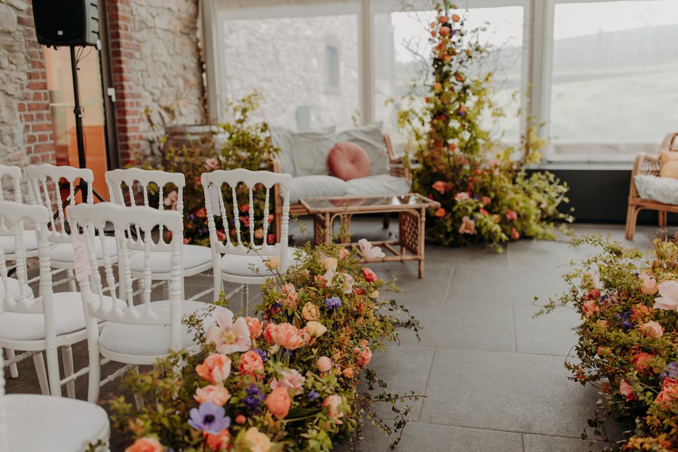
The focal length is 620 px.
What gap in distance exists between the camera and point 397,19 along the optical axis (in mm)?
6121

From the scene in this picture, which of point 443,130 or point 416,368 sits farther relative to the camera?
point 443,130

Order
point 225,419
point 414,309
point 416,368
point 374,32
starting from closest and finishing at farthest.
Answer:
point 225,419, point 416,368, point 414,309, point 374,32

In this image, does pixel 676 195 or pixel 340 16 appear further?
pixel 340 16

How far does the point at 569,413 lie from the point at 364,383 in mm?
780

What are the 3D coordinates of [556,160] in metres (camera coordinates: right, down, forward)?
(2.12, -0.64, 6.09)

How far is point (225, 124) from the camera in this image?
4738mm

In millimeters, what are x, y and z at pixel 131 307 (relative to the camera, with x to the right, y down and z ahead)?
(-607, 239, 1825)

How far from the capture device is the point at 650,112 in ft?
19.0

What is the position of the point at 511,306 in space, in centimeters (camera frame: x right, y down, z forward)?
(96, 45, 349)

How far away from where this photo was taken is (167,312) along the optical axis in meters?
1.83

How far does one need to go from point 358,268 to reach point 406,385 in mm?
544

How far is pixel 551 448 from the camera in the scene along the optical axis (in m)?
2.05

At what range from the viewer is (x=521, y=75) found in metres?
6.03

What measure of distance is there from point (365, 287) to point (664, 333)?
0.97 m

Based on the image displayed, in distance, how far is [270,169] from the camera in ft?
15.2

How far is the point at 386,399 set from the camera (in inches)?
82.3

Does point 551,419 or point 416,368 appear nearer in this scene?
point 551,419

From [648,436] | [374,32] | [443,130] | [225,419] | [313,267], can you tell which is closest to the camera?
[225,419]

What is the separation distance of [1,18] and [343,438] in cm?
355

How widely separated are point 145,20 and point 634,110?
457 cm

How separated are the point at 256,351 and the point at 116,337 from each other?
548mm

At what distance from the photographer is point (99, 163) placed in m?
5.30
